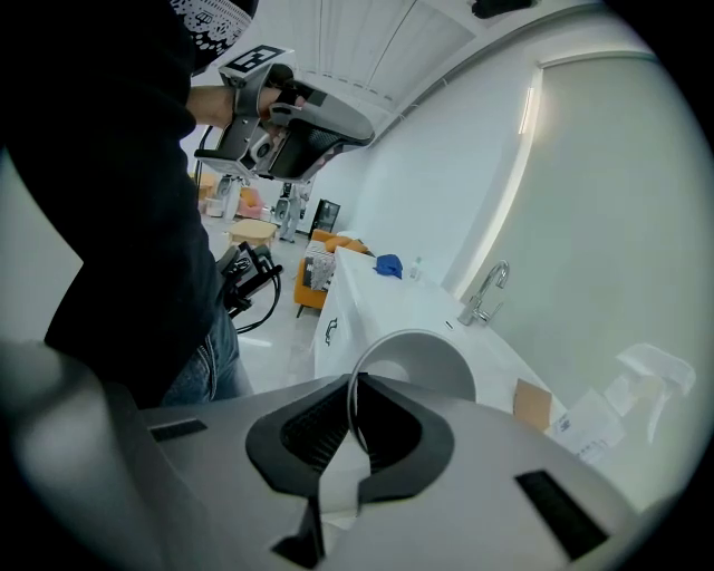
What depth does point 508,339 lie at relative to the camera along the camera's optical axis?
55.2 centimetres

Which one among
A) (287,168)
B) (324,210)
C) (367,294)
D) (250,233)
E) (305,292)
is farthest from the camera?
(324,210)

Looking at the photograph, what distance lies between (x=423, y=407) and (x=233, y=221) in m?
4.151

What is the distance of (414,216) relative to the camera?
115.1 centimetres

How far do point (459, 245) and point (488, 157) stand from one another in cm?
51.2

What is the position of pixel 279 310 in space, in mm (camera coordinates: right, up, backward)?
(-692, -167, -1407)

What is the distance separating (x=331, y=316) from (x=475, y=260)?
2.604 ft

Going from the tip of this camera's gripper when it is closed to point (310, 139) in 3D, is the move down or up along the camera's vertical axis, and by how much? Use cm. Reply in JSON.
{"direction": "up", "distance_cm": 22.6}

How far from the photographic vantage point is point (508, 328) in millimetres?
566

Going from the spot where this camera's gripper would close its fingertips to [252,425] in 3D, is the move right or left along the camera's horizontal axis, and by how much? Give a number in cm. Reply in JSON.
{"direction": "left", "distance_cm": 3.1}

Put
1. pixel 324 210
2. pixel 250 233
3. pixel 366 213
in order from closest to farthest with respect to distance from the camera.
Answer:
pixel 250 233 < pixel 366 213 < pixel 324 210

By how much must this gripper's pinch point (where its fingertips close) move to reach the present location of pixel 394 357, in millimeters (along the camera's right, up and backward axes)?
(37, 1, -19)

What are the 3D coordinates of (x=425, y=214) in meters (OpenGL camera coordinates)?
(0.468, 0.526, -1.026)

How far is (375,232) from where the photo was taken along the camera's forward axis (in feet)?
6.008

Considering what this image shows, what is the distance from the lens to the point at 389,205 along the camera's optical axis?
1.618 m

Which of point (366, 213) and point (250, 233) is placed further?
point (366, 213)

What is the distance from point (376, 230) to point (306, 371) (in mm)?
1580

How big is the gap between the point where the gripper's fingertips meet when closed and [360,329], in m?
0.228

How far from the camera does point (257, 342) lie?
105.4 cm

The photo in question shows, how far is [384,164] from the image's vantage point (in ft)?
6.949

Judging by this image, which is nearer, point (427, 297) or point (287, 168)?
point (287, 168)

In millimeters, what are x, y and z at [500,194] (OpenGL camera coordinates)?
(707, 480, -600)

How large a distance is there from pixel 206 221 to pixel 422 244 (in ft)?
12.578

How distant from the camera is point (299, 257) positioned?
8.328 feet

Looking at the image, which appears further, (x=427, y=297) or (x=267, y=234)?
(x=267, y=234)

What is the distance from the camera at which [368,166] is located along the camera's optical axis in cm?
305.5

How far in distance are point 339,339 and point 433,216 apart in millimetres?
919
